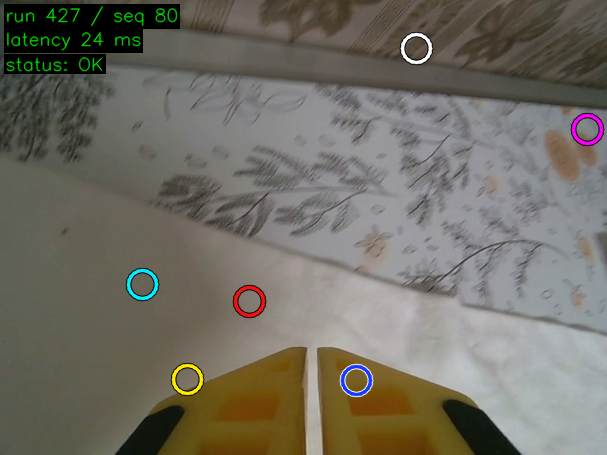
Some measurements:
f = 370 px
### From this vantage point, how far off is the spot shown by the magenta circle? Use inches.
11.5

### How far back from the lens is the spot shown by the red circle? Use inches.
4.8

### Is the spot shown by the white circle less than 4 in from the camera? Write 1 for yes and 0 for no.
0

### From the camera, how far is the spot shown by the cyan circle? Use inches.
4.3

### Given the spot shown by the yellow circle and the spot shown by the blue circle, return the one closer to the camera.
spot shown by the blue circle

